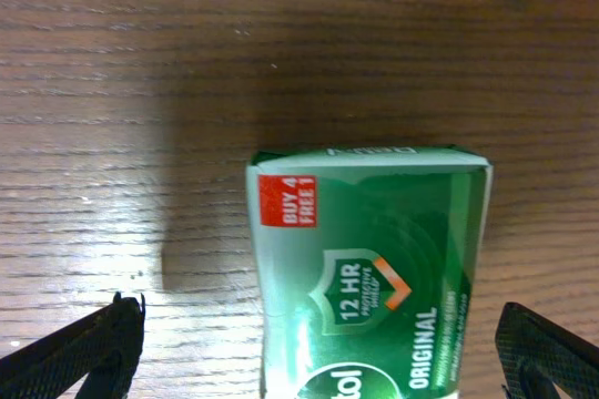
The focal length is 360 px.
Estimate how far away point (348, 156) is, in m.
0.079
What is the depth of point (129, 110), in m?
0.093
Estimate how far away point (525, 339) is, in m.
0.083
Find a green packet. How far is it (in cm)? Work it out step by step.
Location: (367, 214)
Endpoints: (259, 272), (473, 272)
Span in the image = 473 - 259 = 214 px
True span ~ 5.0 cm
Depth = focal length * true span / span in the image = 360 * 5.0 / 214 = 8.4 cm
